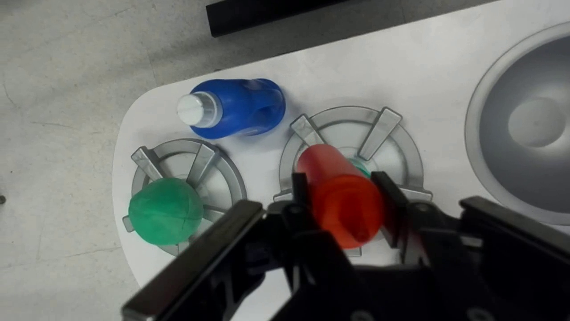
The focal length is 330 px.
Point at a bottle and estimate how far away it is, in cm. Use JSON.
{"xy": [230, 106], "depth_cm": 23.4}
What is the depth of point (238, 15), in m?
0.753
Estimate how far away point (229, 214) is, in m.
0.119
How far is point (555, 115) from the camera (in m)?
0.302
